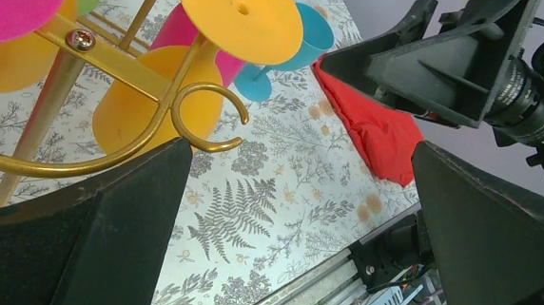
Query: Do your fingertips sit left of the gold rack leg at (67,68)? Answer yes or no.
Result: No
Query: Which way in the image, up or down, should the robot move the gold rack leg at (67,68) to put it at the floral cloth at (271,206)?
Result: down
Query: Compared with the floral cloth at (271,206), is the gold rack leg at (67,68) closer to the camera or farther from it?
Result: closer
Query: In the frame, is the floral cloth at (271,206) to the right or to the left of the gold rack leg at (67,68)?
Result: right
